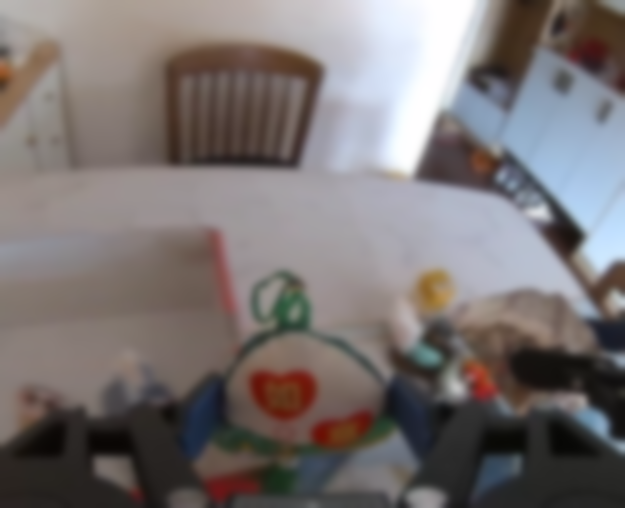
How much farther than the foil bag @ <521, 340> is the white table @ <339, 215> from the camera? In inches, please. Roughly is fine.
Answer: 15 in
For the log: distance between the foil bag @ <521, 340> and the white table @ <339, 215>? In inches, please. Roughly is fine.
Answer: 16 in
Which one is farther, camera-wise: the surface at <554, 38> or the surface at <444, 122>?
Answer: the surface at <444, 122>
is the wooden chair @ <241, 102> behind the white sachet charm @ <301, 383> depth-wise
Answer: yes
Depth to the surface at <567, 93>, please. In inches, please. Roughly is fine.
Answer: 77 in
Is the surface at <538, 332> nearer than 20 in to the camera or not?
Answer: yes
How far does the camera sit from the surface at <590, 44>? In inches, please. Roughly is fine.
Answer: 77 in
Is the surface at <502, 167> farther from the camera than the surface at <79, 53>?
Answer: yes
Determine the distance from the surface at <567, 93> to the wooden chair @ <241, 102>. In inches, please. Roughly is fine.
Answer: 78 in
